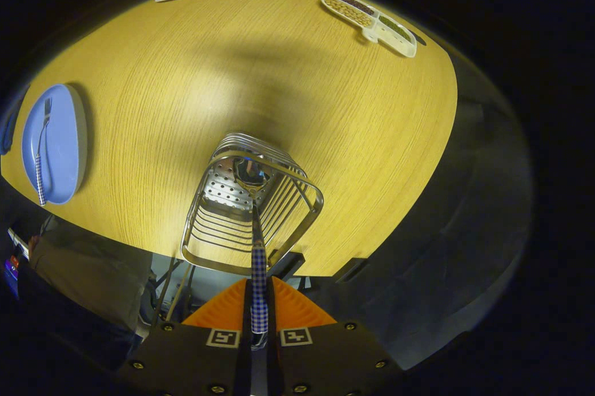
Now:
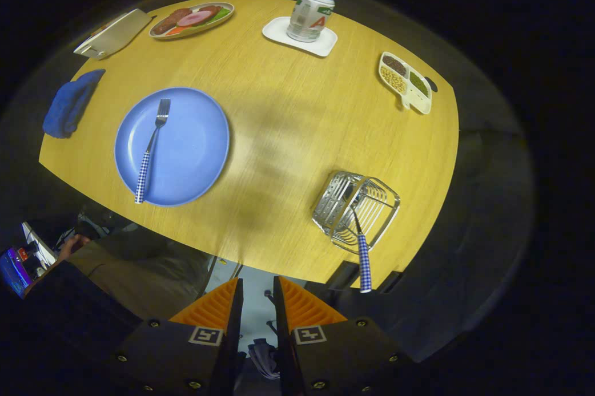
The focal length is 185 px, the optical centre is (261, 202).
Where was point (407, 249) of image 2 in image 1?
[374, 234]
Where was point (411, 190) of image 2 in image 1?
[382, 157]
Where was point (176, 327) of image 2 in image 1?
on the gripper
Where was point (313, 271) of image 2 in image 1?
[232, 254]
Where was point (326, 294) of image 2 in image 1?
hidden
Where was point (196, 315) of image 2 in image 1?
on the gripper
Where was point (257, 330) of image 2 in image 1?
hidden
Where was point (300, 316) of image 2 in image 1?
on the gripper
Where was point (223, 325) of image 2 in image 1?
on the gripper
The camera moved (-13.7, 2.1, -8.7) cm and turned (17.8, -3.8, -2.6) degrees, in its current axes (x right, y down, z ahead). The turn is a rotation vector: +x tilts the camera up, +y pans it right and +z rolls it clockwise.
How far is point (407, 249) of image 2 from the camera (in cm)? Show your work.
Same point in image 1: (374, 234)
Lens distortion: too large to triangulate
Estimated depth: about 31.7 cm
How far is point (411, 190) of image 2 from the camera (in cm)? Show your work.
Same point in image 1: (382, 157)
Lens distortion: too large to triangulate
Estimated depth: about 28.0 cm
